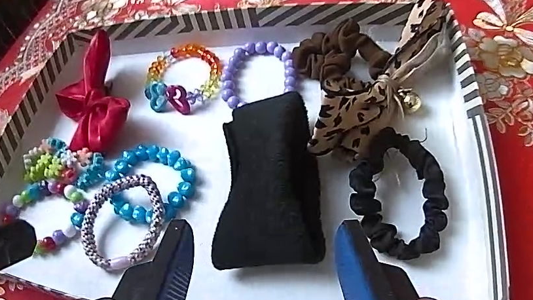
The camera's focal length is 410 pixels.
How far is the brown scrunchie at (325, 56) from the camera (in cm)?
29.1
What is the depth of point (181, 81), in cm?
31.7
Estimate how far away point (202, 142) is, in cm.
27.3
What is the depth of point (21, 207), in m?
0.269
